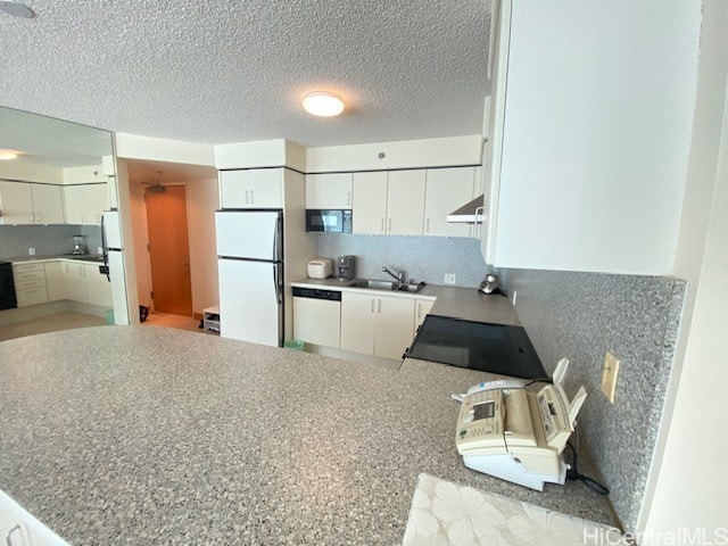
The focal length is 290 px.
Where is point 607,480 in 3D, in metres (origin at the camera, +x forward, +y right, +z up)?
(0.67, 0.56, -0.48)

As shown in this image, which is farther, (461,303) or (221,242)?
(221,242)

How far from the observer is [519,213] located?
1.85 feet

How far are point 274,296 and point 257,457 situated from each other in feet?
7.93

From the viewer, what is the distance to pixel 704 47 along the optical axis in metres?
0.47

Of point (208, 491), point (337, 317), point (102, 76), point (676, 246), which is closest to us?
point (676, 246)

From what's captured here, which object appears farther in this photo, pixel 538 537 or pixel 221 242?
pixel 221 242

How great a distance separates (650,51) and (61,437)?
160 centimetres

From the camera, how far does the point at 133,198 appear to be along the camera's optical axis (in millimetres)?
4418

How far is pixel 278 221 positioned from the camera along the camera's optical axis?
292 centimetres

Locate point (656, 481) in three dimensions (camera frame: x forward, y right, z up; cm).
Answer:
(52, 53, -38)

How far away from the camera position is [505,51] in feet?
1.76

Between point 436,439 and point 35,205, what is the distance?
174 inches

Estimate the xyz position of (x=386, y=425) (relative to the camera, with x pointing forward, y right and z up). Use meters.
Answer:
(0.87, 0.07, -0.46)

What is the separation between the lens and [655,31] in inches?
19.5

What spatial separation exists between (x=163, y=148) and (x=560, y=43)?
3.54 meters

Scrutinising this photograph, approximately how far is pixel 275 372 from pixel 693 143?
1.32 meters

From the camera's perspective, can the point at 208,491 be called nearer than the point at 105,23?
Yes

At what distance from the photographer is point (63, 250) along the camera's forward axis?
3.39 m

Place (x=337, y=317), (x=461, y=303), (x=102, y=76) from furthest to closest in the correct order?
(x=337, y=317) → (x=461, y=303) → (x=102, y=76)

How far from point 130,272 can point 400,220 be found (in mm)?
3011

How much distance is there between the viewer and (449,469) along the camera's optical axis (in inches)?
28.3

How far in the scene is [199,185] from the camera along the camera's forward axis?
4191 millimetres
